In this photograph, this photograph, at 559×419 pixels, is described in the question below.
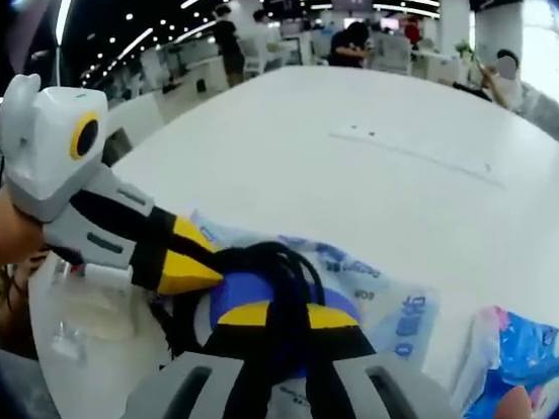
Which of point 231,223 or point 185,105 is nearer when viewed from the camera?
point 231,223

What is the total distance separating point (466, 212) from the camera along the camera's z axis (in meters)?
0.162

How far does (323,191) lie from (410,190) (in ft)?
0.312

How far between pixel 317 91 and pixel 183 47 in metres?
4.977

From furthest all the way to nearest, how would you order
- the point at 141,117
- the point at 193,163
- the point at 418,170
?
the point at 141,117 > the point at 193,163 > the point at 418,170

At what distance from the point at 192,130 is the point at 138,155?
0.141 meters

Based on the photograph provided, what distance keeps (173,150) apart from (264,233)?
28.9 centimetres

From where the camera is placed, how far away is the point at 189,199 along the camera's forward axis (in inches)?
9.65

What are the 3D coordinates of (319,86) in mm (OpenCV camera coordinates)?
(106, -335, 510)

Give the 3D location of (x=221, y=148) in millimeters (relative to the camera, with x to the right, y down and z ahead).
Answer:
(-93, -97, 325)

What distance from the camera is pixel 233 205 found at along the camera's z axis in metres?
0.224

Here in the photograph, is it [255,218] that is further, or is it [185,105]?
[185,105]

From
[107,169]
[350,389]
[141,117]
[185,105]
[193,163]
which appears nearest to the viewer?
[350,389]

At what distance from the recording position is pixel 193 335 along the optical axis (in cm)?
12.6

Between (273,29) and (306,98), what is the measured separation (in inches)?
111.18

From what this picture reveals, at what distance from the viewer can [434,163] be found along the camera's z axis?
22.1 cm

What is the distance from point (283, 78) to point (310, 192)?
601 millimetres

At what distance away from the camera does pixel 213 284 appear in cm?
14.7

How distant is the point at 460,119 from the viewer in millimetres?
310

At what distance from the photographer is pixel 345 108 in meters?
0.369

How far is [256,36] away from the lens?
206.1cm

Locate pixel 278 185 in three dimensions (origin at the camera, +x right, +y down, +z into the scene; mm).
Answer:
(-1, -26, 235)

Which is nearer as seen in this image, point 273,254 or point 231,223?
point 273,254
